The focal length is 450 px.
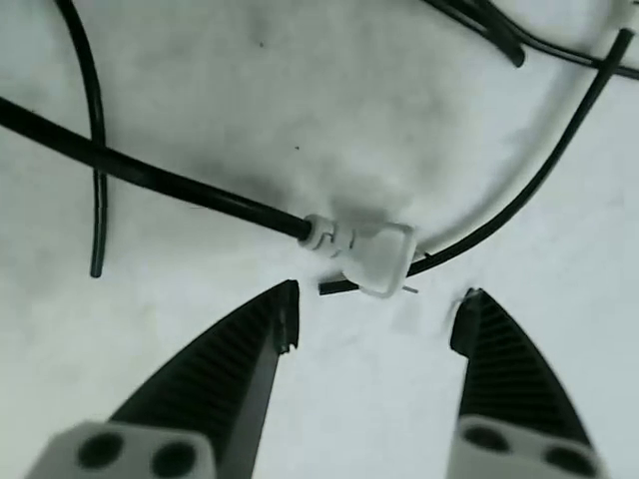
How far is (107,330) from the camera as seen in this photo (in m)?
0.142

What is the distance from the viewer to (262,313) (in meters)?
0.117

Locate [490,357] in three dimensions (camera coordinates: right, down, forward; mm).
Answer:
(36, 27, 102)

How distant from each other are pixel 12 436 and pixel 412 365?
0.466 feet

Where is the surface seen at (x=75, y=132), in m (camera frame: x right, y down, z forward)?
(-0.066, -0.028, 0.118)

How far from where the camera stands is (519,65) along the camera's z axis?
5.40 inches

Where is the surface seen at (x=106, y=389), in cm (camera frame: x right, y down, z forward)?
(-7.3, 5.0, 14.9)

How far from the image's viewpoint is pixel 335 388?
0.568 feet

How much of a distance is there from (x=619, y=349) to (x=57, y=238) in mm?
228

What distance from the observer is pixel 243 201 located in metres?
0.118

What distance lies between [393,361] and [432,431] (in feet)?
0.151

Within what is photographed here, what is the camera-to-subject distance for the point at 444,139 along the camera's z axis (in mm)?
143

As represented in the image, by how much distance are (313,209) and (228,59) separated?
0.049m

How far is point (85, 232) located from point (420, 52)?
0.358 ft

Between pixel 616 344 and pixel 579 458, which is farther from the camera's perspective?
pixel 616 344

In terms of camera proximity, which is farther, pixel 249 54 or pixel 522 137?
pixel 522 137

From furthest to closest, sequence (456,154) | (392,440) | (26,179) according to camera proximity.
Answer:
1. (392,440)
2. (456,154)
3. (26,179)

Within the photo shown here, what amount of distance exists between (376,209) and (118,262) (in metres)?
0.081

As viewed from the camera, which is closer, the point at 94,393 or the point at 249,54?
the point at 249,54

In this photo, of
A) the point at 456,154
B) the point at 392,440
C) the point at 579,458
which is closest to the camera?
the point at 579,458

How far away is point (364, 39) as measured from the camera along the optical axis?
4.95 inches

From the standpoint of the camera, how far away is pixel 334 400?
175 millimetres

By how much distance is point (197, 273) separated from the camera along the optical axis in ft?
0.464
